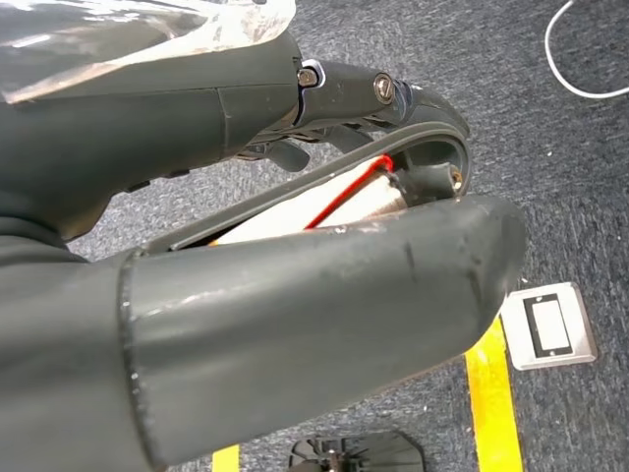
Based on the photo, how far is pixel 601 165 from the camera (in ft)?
2.029

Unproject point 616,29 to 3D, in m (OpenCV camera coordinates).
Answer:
(0.515, -0.352, 0.671)

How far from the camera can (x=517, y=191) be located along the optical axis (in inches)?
26.15

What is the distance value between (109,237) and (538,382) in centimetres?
96.7

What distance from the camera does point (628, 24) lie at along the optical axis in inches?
26.23

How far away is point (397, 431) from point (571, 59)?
0.682m

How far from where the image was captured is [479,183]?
2.284 feet

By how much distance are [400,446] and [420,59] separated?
695 mm

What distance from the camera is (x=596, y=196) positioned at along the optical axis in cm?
61.1

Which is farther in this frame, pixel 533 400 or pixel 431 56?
pixel 431 56

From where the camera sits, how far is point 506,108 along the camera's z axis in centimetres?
71.1

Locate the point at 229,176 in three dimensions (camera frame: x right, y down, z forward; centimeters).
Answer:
(-18.4, -13.0, 94.8)

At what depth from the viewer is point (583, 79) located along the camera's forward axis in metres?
0.672

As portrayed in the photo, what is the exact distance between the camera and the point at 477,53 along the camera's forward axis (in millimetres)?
770

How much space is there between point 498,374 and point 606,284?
20.3 cm

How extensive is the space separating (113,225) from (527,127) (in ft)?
3.092

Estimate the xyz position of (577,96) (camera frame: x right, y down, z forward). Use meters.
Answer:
(0.439, -0.233, 0.666)

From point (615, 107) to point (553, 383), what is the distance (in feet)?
1.462

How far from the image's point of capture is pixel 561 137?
0.657m

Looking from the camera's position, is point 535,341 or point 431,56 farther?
point 431,56
